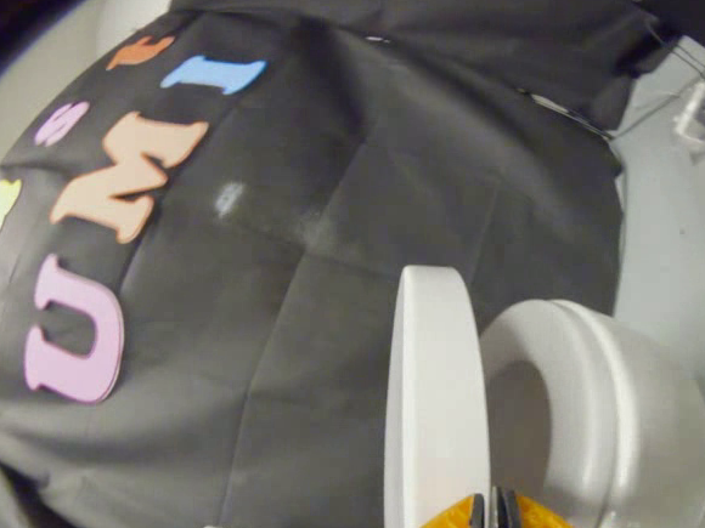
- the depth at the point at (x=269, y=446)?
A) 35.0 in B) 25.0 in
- B)
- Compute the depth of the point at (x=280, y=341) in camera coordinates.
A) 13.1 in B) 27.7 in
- B)
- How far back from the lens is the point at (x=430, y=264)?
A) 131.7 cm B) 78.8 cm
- B)
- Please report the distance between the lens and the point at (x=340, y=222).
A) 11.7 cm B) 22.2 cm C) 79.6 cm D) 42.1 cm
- C)
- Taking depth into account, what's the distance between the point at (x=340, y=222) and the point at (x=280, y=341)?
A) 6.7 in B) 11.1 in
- B)
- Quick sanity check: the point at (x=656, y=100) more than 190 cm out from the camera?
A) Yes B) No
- B)
